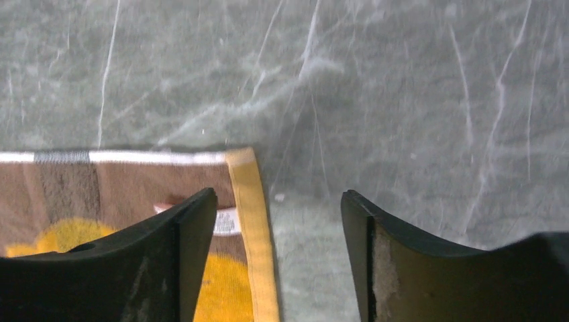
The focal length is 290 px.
Query: For the log: distance between pixel (x=161, y=78) and pixel (x=275, y=197)? [mm] Digits only.
Result: 98
Query: Could you estimate how far pixel (x=231, y=200) is from the camera? [mm] Digits only.
Result: 173
Query: checking depth order, pixel (x=161, y=78) or pixel (x=531, y=156) nearer the camera?
Result: pixel (x=531, y=156)
Query: Judge whether pixel (x=333, y=161) lies more than 300 mm away from the camera. Reply YES or NO.
Result: NO
Query: How far are pixel (x=286, y=148) and pixel (x=333, y=161) from each other? [mm] Digits only.
Result: 27
